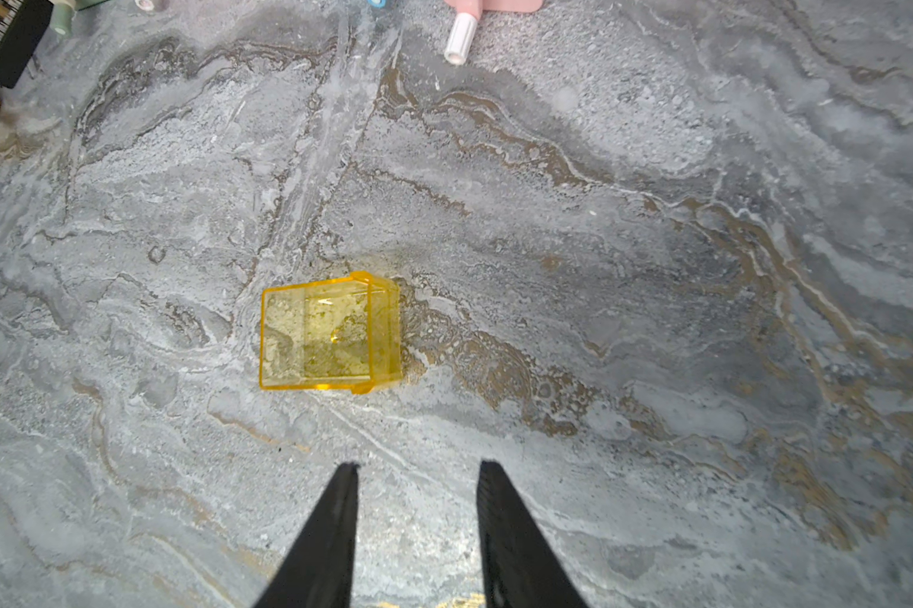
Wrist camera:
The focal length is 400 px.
Lateral offset direction of the yellow translucent tray at <329, 325> relative to the TCP: left or right?
=> I'm going with left.
What is the remaining forward travel for the fingers to reach the yellow translucent tray at <329, 325>, in mm?
=> About 109 mm along the axis.
